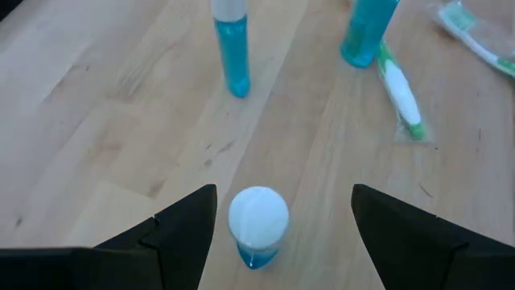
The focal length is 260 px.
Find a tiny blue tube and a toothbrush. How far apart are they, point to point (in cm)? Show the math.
Tiny blue tube: pixel (372, 12), depth ≈ 18.2 cm
Toothbrush: pixel (396, 81), depth ≈ 21.2 cm
Offset in the image plane ≈ 5.2 cm
Depth offset = 21.2 - 18.2 = 3.0 cm
Total distance = √(offset in the image plane² + depth offset²) = √(5.2² + 3.0²) = 6.0 cm
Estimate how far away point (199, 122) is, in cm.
21.4
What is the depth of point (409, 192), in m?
0.182
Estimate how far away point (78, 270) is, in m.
0.037
